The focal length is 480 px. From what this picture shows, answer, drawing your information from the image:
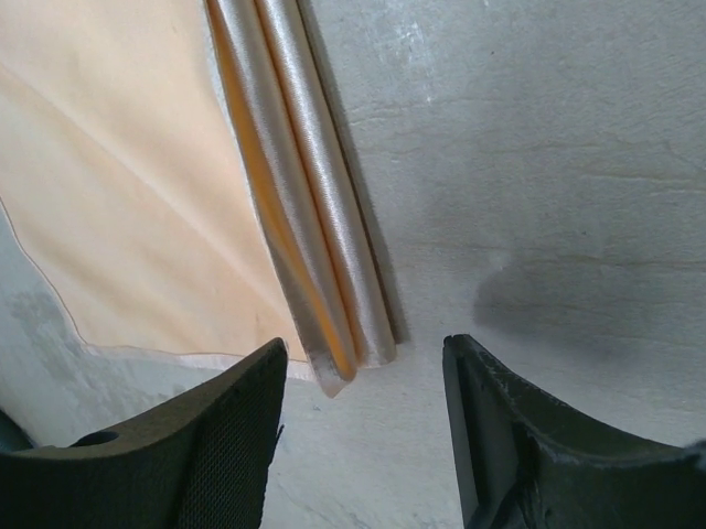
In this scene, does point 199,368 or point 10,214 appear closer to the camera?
point 199,368

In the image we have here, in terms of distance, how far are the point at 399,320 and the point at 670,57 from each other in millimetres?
113

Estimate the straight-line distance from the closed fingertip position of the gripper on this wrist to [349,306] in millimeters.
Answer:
25

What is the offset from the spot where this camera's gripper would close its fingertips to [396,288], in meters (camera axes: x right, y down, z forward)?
(0.009, -0.018, 0.020)

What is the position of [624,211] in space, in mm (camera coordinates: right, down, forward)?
(71, -14, 117)

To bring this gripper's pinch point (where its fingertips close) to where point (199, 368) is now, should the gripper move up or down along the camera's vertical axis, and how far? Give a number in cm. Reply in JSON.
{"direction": "down", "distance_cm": 2.9}

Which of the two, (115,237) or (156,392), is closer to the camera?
(115,237)

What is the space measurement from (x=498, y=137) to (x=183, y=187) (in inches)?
5.30

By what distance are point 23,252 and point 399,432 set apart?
0.264 metres

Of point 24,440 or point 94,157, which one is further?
point 24,440

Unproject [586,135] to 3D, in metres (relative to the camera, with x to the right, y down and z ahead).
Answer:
(0.059, -0.033, 0.115)

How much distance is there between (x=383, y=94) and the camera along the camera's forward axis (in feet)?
0.462

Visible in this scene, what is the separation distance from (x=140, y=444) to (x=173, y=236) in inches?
6.38

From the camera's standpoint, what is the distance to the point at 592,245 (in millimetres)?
125

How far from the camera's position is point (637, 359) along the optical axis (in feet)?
0.429

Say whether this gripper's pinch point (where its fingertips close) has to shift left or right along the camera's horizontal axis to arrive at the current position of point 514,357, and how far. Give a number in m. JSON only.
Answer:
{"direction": "right", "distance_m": 0.047}

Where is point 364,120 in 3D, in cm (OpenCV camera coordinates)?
(0.4, -4.5, 14.8)

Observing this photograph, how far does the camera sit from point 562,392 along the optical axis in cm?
14.8

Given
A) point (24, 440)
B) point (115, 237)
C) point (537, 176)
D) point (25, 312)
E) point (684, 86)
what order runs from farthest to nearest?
point (24, 440)
point (25, 312)
point (115, 237)
point (537, 176)
point (684, 86)

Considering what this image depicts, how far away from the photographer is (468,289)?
152 millimetres

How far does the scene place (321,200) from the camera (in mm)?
158

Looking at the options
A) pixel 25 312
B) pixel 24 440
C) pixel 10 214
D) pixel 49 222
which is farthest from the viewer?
pixel 24 440

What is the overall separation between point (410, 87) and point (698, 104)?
0.238 feet

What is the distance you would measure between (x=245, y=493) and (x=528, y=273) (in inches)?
3.79

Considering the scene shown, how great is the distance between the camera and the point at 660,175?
0.109 metres

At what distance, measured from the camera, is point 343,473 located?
23.1 centimetres

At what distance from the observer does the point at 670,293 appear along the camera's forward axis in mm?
119
